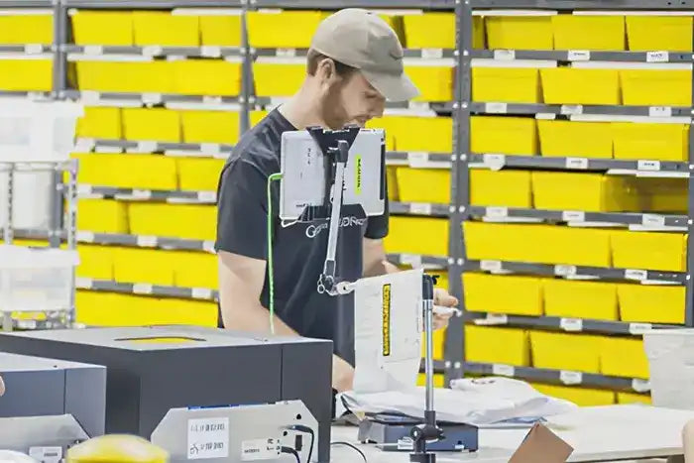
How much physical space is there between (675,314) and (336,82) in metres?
6.05

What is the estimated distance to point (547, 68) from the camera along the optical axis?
1313cm

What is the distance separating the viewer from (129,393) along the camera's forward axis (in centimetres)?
479

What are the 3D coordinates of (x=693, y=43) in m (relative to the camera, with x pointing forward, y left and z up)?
(12.60, -1.64, 0.89)

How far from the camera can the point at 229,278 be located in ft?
21.7

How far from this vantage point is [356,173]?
6.18 m

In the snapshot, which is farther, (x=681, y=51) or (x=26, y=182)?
(x=26, y=182)

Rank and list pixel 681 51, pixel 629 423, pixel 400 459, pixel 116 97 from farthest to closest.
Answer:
pixel 116 97 > pixel 681 51 > pixel 629 423 > pixel 400 459

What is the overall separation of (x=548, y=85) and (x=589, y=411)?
18.6 ft

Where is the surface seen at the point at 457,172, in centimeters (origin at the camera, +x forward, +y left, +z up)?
(1348, -56, 30)

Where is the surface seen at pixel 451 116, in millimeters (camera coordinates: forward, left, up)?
(13685, -538, 592)

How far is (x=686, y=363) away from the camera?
26.6 ft

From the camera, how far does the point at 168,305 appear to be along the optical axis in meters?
14.9

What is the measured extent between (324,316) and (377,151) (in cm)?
66

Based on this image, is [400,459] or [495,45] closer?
[400,459]

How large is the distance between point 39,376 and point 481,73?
907 centimetres

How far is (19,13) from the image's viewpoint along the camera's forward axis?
15.7 metres

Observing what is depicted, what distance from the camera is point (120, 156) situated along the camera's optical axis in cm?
1509

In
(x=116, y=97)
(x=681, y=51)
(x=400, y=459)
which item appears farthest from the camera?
(x=116, y=97)

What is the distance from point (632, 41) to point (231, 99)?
268 centimetres

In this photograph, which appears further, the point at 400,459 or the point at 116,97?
the point at 116,97

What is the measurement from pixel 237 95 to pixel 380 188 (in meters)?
8.15

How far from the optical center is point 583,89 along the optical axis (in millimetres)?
13013
